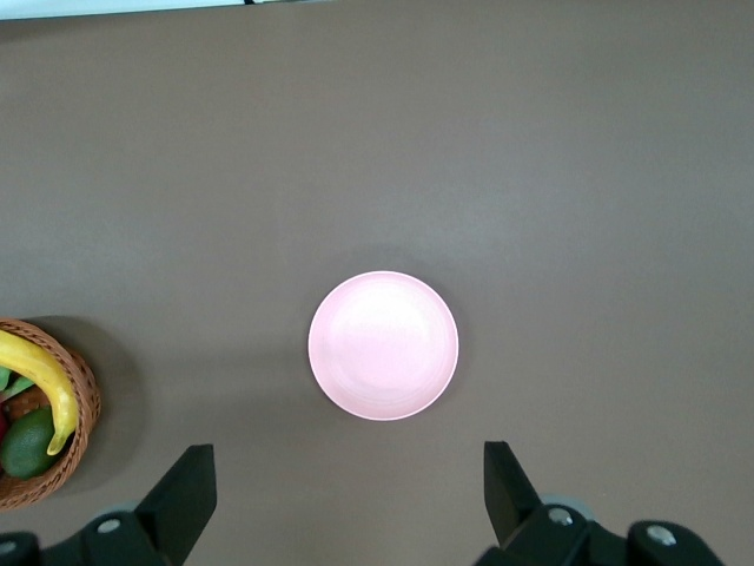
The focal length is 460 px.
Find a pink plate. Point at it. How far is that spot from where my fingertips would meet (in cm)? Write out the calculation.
Where the fingertips would meet: pixel (349, 451), depth ≈ 16.4 cm
Pink plate: pixel (383, 344), depth ≈ 61.1 cm
Ahead = object depth − fingertip depth = 61.1 − 16.4 = 44.7 cm
Right of the fingertips ≈ 1.5 cm
Down from the fingertips ≈ 2.0 cm
Total distance = √(ahead² + right² + down²) = √(44.7² + 1.5² + 2.0²) = 44.8 cm
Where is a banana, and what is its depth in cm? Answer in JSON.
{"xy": [61, 402], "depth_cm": 57.0}
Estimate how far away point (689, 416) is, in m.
0.61
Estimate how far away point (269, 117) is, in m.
0.61
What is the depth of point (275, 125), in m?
0.61
